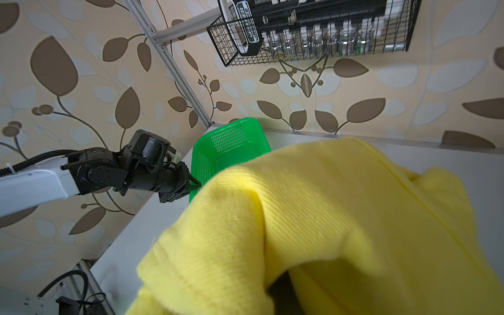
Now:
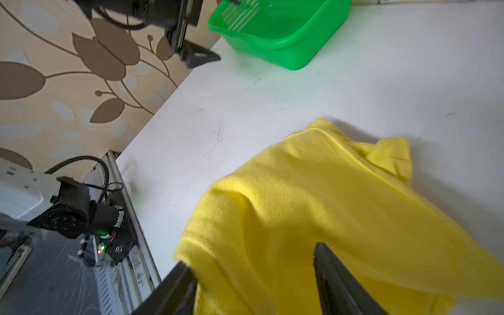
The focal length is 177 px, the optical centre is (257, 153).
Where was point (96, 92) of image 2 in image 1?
[82, 205]
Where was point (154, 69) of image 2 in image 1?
hidden
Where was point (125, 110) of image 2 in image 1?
[105, 216]
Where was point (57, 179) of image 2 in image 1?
[56, 301]
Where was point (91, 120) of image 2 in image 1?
[70, 233]
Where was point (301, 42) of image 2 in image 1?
hidden
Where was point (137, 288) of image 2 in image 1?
out of view
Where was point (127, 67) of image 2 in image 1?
hidden
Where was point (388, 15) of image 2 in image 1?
[297, 142]
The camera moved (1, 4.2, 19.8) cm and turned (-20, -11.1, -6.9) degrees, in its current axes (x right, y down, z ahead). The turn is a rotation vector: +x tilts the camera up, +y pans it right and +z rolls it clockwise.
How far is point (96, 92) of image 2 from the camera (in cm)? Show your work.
In image 1: (82, 205)
Lens distortion: small
Without the rotation = (82, 205) rotated by (20, 11.1, 6.9) degrees = (141, 123)
Parallax in x = 141 - 96 = 45 px
Pixels from centre = 141 - 257 = -116 px
Depth = (focal length * move right - pixels from centre * move ahead) / parallax = (177 * 1 - (-116) * 19.8) / 45 = (177 - (-2296.8)) / 45 = 2473.8 / 45 = 55.0 cm
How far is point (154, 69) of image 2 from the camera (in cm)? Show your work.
In image 1: hidden, so can't triangulate
Depth by eye: about 63.3 cm
